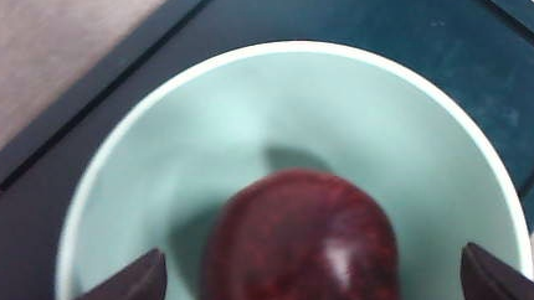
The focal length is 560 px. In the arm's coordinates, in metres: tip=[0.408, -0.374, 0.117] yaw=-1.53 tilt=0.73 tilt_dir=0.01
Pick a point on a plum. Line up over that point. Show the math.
Plum: at (301, 278)
Spot straight below the gripper: (317, 278)
Gap right in the picture ~ -0.005 m
Gap up in the picture ~ 0.000 m
Picture right, in the arm's axes = (cos(yaw), sin(yaw)) = (cos(-1.53), sin(-1.53)) = (0.041, -0.999)
Picture up, in the arm's axes = (-sin(yaw), cos(yaw)) = (0.999, 0.041)
Move = gap right * picture right + gap up * picture up = -0.005 * (0.041, -0.999) + 0.000 * (0.999, 0.041) = (0.000, 0.005) m
Target = tip + move = (0.408, -0.374) + (0.000, 0.005) = (0.408, -0.369) m
Distance to move = sqrt(0.000**2 + 0.005**2) = 0.005 m
Lined up before moving (within 0.02 m)? 0.005 < 0.02, so yes
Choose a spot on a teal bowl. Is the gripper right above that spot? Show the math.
Teal bowl: at (176, 140)
Spot straight below the gripper: (317, 278)
Gap right in the picture ~ -0.043 m
Gap up in the picture ~ 0.044 m
Picture right, in the arm's axes = (cos(yaw), sin(yaw)) = (cos(-1.53), sin(-1.53)) = (0.041, -0.999)
Picture up, in the arm's axes = (-sin(yaw), cos(yaw)) = (0.999, 0.041)
Move = gap right * picture right + gap up * picture up = -0.043 * (0.041, -0.999) + 0.044 * (0.999, 0.041) = (0.042, 0.045) m
Target = tip + move = (0.408, -0.374) + (0.042, 0.045) = (0.450, -0.329) m
Distance to move = sqrt(0.042**2 + 0.045**2) = 0.062 m
Lined up (within 0.02 m)? 0.062 >= 0.02, so no
